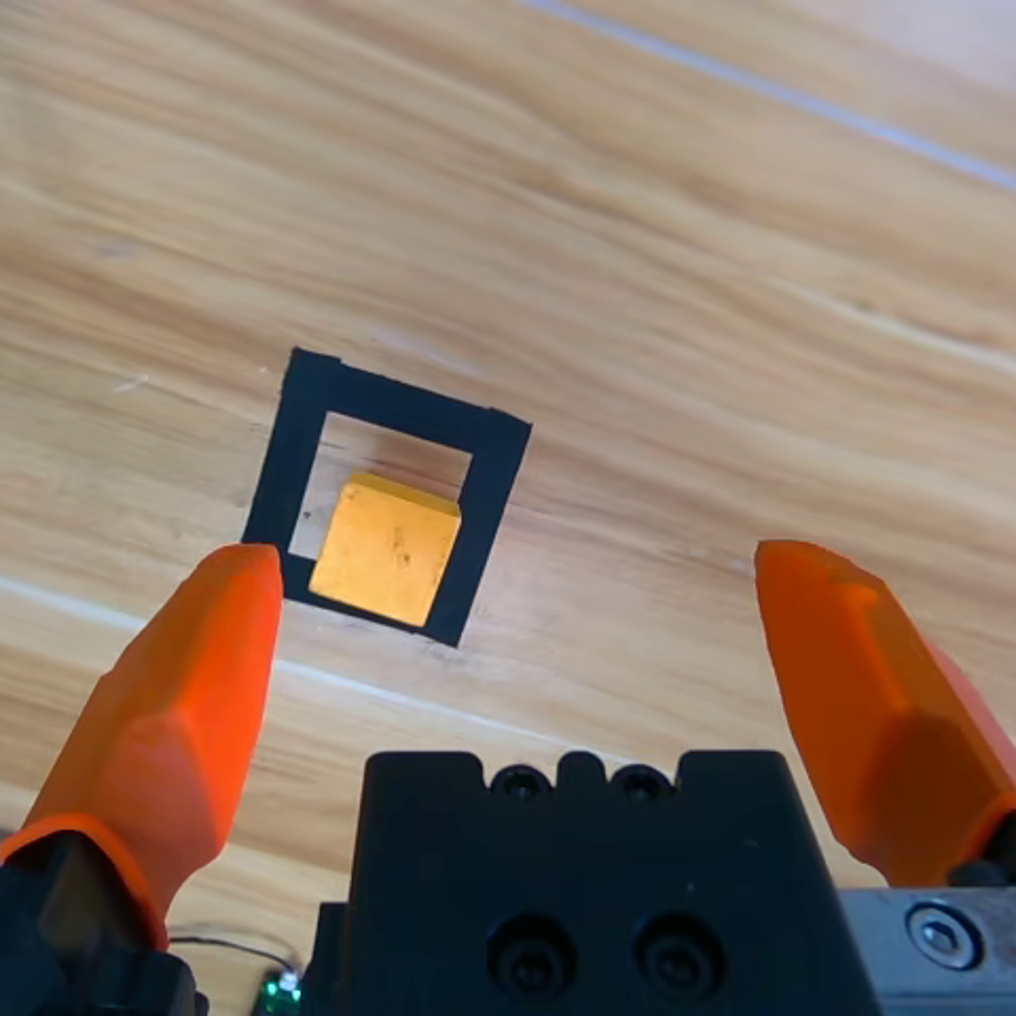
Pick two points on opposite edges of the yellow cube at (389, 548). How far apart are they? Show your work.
Actual size ≈ 4.0 cm
Edges: (328, 529), (445, 567)
Size in pixels = √((445 - 328)² + (567 - 529)²) = 123 px
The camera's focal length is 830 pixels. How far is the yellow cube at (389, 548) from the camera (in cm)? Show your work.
Depth = focal length · actual size / size in pixels = 830 · 4.0 / 123 = 27.0 cm
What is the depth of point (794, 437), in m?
0.352
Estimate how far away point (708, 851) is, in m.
0.073
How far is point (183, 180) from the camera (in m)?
0.323
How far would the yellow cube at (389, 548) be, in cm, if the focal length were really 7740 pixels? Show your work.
Depth = focal length · actual size / size in pixels = 7740 · 4.0 / 123 = 251.7 cm
